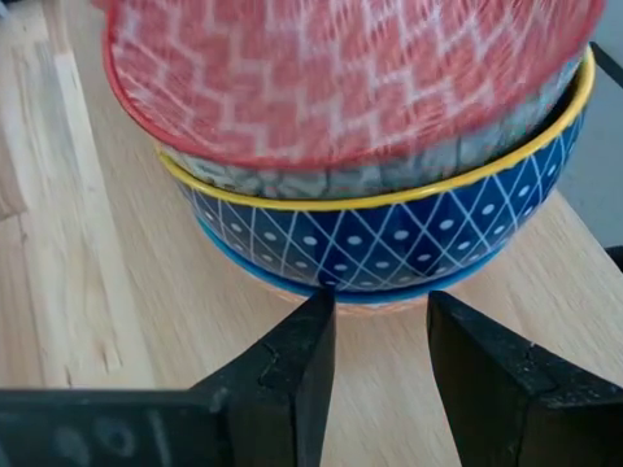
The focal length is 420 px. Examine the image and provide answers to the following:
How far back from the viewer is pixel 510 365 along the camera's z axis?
0.07 metres

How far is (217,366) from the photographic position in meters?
0.17

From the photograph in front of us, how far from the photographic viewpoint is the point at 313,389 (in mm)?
75

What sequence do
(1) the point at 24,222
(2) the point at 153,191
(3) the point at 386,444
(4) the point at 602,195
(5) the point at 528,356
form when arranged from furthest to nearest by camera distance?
(4) the point at 602,195
(1) the point at 24,222
(2) the point at 153,191
(3) the point at 386,444
(5) the point at 528,356

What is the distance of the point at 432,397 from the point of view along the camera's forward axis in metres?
0.15

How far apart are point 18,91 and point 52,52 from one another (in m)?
0.06

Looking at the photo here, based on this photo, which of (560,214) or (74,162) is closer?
(560,214)

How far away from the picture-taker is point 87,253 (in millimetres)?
361

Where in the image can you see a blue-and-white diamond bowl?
(392,227)

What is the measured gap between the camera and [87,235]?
0.37 m

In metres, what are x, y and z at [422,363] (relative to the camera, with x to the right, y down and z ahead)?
(0.043, 0.050, 0.159)

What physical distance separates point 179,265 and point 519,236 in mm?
149

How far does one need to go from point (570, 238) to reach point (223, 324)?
15.4 centimetres

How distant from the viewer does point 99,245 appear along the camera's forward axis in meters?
0.36

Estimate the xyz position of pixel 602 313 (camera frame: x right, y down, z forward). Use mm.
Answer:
(119, 33, 162)

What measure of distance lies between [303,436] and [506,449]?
32mm

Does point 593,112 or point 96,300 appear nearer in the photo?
point 96,300

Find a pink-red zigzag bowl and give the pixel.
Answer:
[352,71]

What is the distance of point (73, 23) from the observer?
26.8 centimetres
